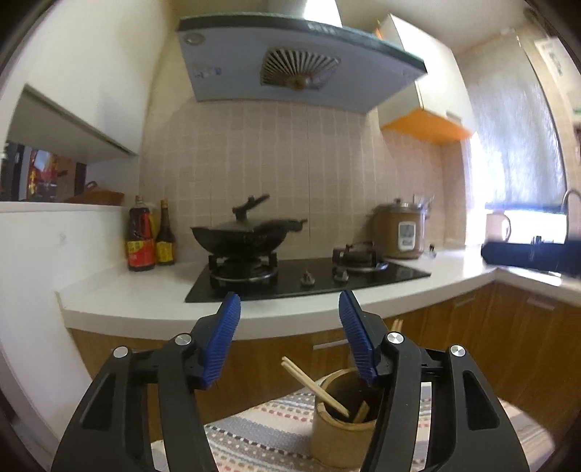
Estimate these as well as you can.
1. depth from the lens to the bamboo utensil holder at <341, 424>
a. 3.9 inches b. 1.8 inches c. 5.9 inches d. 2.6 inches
c
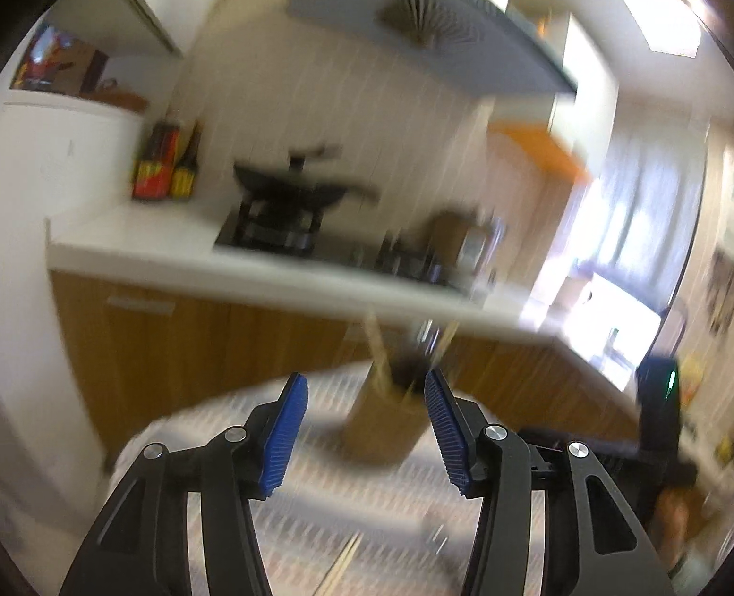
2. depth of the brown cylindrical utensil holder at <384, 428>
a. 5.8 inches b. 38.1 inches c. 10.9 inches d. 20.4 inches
c
